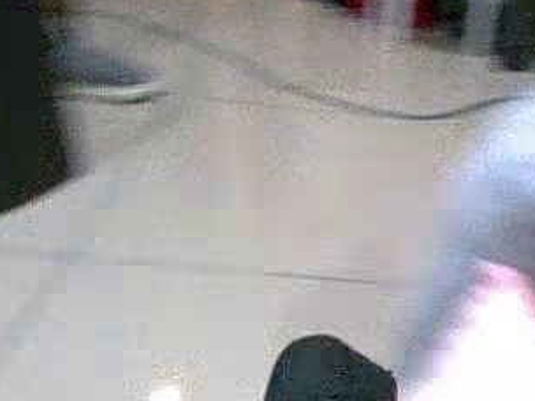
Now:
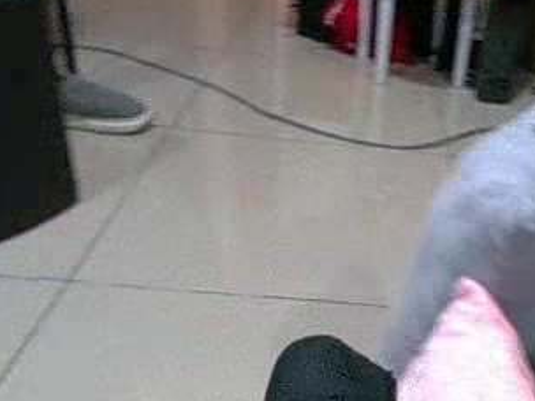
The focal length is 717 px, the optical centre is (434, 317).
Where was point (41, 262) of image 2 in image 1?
[42, 236]
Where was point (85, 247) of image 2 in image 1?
[88, 220]
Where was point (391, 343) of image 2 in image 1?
[402, 330]
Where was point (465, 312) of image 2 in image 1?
[481, 298]
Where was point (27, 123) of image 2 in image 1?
[26, 90]
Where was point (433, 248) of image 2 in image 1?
[450, 228]
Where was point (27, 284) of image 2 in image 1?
[27, 258]
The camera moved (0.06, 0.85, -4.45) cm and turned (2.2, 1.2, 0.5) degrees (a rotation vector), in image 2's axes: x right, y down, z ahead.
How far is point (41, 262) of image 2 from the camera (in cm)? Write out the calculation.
In image 1: (42, 236)
Lens distortion: small
With the camera's turn undone = (42, 236) rotated by (-2.2, -1.2, -0.5) degrees = (23, 266)
Parallax in x = 23 - 41 = -18 px
Pixels from centre = 23 - 434 = -411 px
Depth = (focal length × move right - pixels from centre × move ahead) / parallax = (717 × 0.06 - (-411) × (-4.45)) / (-18) = (43.02 - 1828.95) / (-18) = -1785.93 / (-18) = 99.2 cm
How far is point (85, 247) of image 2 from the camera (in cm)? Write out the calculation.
In image 1: (88, 220)
Lens distortion: small
With the camera's turn undone = (88, 220) rotated by (-2.2, -1.2, -0.5) degrees = (70, 250)
Parallax in x = 70 - 85 = -15 px
Pixels from centre = 70 - 434 = -364 px
Depth = (focal length × move right - pixels from centre × move ahead) / parallax = (717 × 0.06 - (-364) × (-4.45)) / (-15) = (43.02 - 1619.8) / (-15) = -1576.78 / (-15) = 105.1 cm
